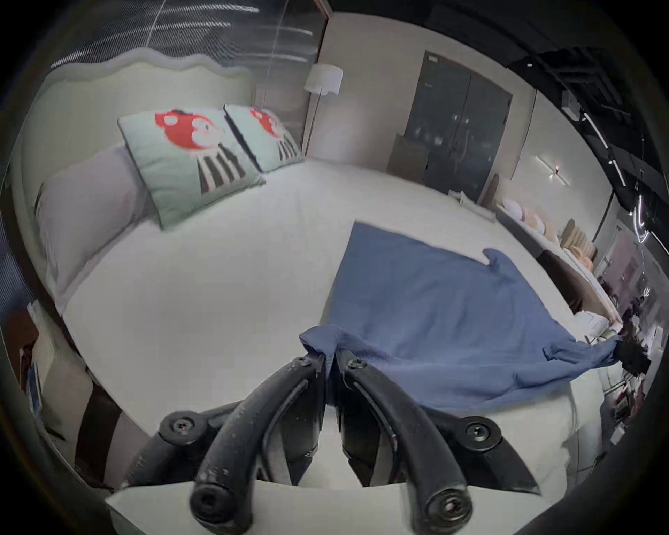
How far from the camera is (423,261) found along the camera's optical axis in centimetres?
41.5

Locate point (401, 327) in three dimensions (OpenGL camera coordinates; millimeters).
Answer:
(94, -85, -261)

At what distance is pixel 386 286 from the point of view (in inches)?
12.91

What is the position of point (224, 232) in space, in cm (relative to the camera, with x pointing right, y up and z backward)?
(-23.3, 7.2, -37.2)

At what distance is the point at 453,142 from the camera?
82.39 inches

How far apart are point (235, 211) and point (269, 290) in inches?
11.50

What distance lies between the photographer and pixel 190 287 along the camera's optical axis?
0.251 m

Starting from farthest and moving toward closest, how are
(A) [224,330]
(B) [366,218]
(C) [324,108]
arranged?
(C) [324,108] → (B) [366,218] → (A) [224,330]

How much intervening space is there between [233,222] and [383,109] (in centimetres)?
271.0

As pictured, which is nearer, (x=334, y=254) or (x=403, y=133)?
(x=334, y=254)

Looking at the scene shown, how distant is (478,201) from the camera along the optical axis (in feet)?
8.196

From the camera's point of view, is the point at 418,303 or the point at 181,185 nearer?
the point at 418,303

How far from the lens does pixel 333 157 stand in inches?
99.58

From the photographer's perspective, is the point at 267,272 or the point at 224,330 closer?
the point at 224,330

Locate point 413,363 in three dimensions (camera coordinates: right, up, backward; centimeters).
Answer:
(9.8, -12.0, -21.7)

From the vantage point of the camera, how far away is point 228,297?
0.839ft

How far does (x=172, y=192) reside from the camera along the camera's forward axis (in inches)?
13.56

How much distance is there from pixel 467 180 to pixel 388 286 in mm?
3098

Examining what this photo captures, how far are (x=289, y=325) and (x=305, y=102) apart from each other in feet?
9.474

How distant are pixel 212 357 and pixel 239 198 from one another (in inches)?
18.50

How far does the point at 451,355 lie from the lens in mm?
230

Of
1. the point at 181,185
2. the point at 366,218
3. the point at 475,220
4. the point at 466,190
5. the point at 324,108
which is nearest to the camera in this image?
the point at 181,185

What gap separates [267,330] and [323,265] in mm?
157
